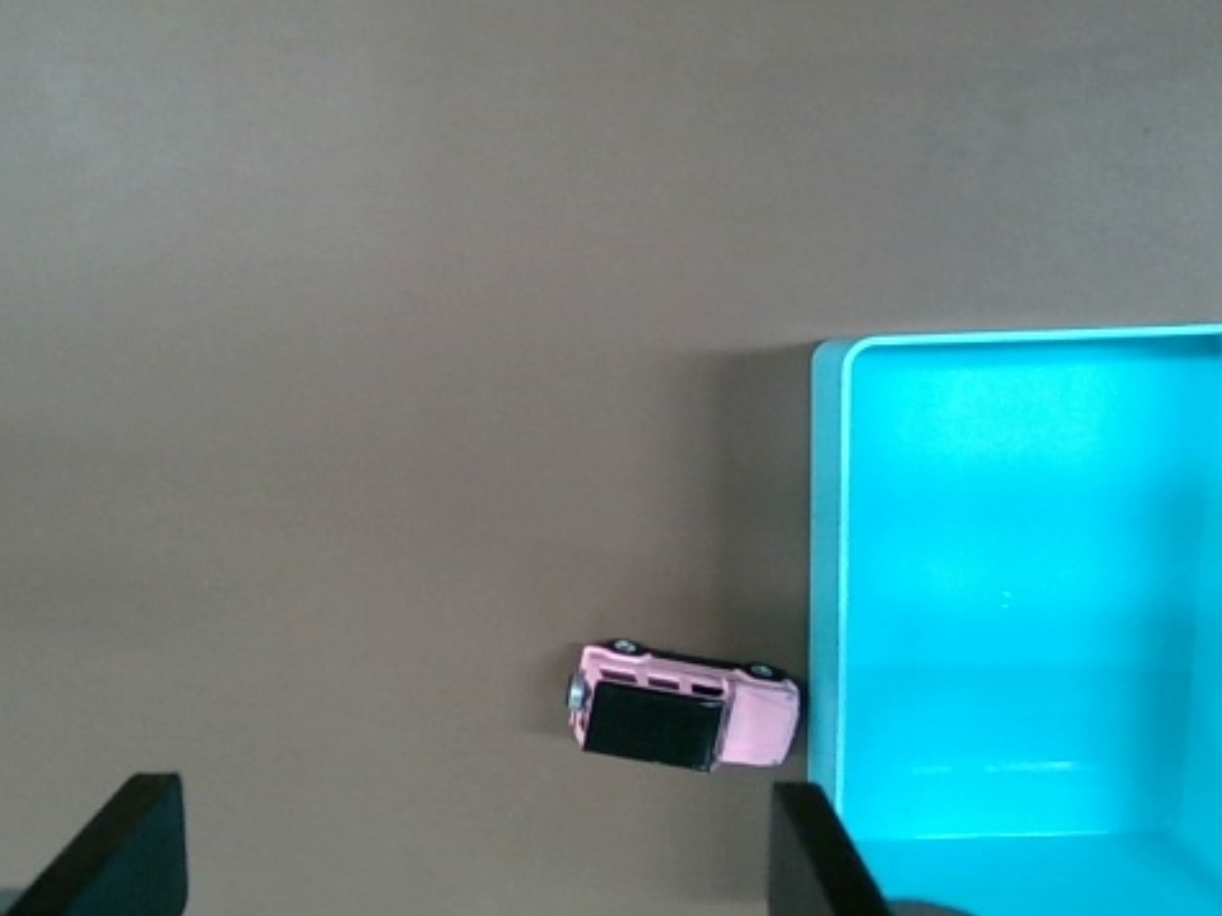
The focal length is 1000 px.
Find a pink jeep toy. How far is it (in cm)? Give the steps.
Position in the image: (644, 703)
Endpoints: (569, 688), (795, 727)
Size in pixels = sqrt((795 - 569)^2 + (727 - 688)^2) = 229 px
Real size: about 12.6 cm
Distance from the camera = focal length * real size / size in pixels = 1000 * 12.6 / 229 = 55.0 cm
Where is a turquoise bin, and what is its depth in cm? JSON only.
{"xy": [1092, 533], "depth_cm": 55.3}
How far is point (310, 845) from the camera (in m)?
0.594
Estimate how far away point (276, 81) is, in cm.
51.9
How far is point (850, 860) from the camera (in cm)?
12.4
